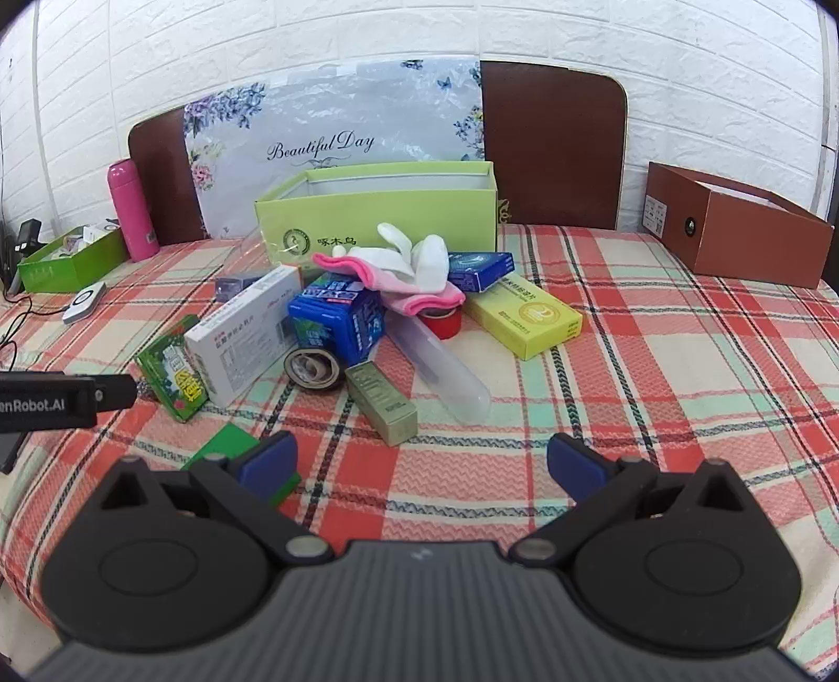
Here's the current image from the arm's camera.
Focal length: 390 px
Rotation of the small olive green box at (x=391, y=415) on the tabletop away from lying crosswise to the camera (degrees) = 56
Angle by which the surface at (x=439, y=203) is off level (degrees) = 90
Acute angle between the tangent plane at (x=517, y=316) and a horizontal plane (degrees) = 2
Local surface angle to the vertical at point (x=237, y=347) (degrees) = 2
